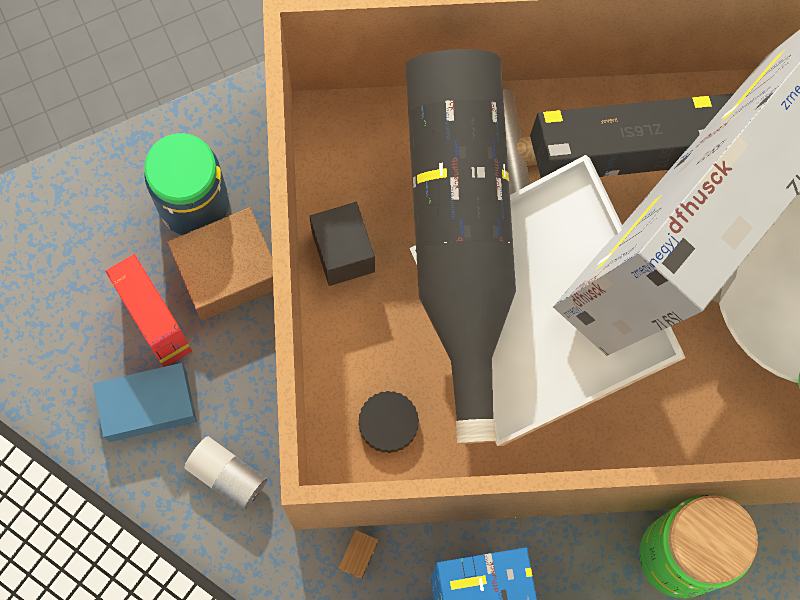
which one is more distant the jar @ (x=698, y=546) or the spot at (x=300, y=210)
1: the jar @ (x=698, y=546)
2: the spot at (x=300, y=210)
2
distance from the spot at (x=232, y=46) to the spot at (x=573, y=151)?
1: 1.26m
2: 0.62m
1
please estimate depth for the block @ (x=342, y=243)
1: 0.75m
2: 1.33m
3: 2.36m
2
